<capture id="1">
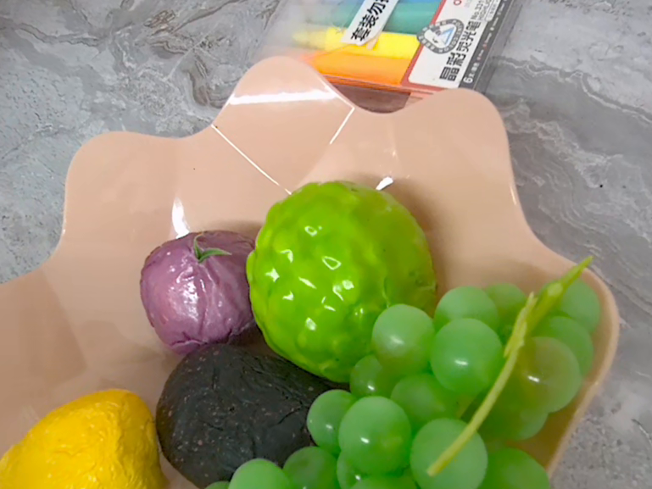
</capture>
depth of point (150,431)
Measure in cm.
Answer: 20.8 cm.
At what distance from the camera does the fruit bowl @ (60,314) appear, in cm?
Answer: 26.0 cm.
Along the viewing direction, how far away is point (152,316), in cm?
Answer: 23.9 cm.
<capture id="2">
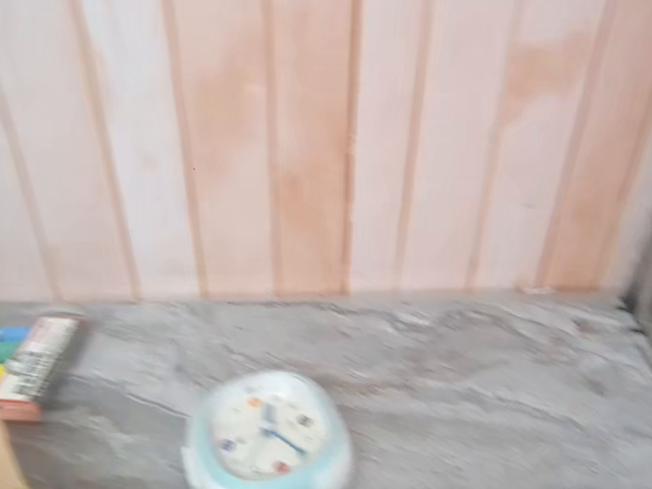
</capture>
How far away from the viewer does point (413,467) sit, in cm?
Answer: 36.3 cm.
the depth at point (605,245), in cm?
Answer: 53.8 cm.
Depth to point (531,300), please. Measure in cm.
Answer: 51.6 cm.
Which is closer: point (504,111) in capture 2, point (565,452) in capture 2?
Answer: Point (565,452) in capture 2.
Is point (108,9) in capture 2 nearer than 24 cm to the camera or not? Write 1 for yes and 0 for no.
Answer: 0
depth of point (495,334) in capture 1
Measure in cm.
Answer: 14.8 cm.
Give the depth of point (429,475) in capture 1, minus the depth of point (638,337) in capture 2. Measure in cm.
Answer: -34.9 cm.
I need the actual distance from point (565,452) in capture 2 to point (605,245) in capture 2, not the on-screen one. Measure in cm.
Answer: 22.8 cm.
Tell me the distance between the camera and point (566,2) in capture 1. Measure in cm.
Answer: 34.7 cm.
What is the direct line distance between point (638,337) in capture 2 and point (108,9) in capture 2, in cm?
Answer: 48.3 cm.
